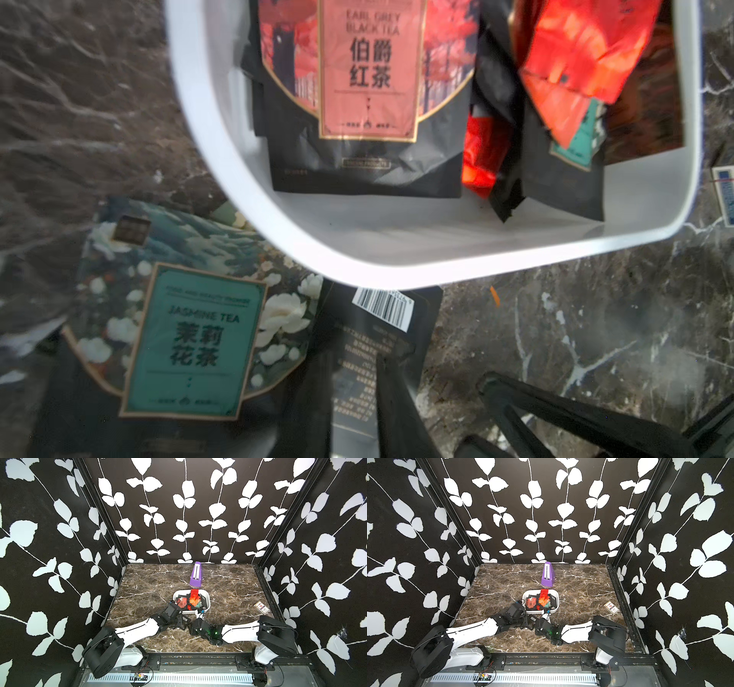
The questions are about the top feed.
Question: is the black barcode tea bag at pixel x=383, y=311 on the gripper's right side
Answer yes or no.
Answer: yes

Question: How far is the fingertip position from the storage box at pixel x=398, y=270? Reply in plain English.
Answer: The storage box at pixel x=398, y=270 sits 5cm from the gripper's fingertips.

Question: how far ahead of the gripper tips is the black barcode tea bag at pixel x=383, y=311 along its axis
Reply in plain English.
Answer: Only counting the approach direction, the black barcode tea bag at pixel x=383, y=311 is forward of the fingertip plane by 3cm.

